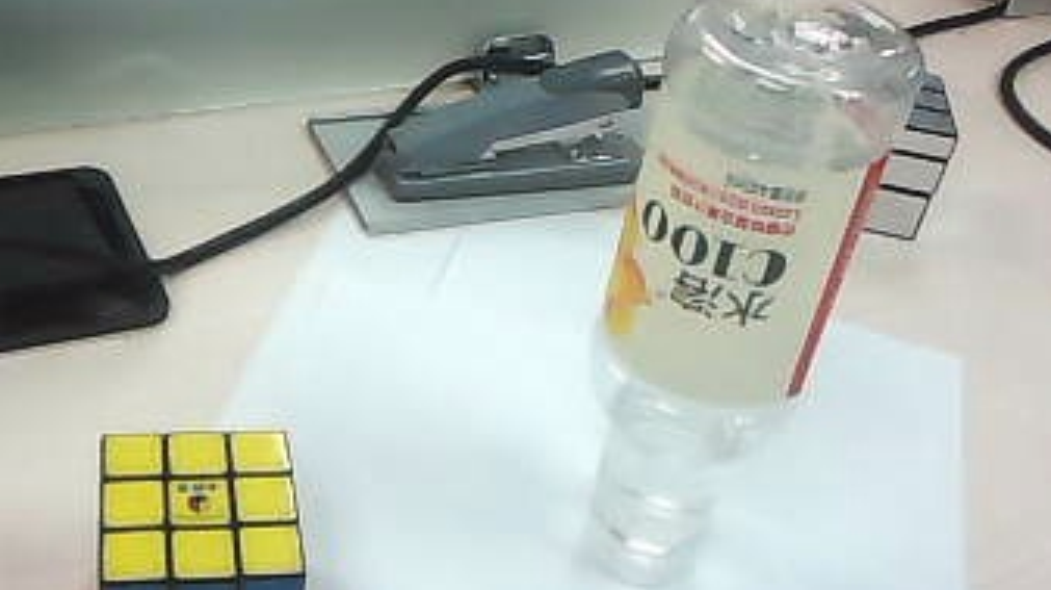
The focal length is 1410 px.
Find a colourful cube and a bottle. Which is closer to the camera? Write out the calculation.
Colourful cube: at (204, 535), depth ≈ 39.6 cm
Bottle: at (790, 88), depth ≈ 35.4 cm
Compare the depths: 35.4 < 39.6
Answer: bottle
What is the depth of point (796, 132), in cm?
35.8
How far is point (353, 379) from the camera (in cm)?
54.1
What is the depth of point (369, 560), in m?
0.468
